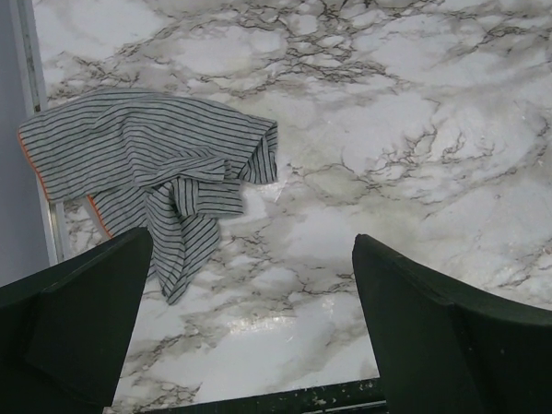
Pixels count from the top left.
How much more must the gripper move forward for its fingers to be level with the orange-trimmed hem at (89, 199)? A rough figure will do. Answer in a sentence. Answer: Only counting the approach direction, the orange-trimmed hem at (89, 199) is forward of the fingertip plane by 158 millimetres.
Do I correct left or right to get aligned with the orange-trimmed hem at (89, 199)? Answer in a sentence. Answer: From the hand's current position, the orange-trimmed hem at (89, 199) is to the left.
